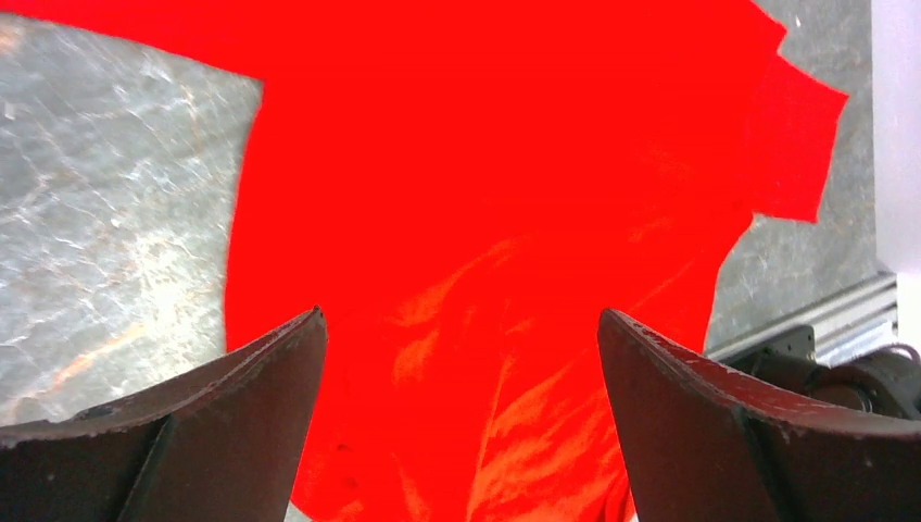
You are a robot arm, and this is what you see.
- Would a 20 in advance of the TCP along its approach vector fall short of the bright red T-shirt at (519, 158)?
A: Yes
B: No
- B
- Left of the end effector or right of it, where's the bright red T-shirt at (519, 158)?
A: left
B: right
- B
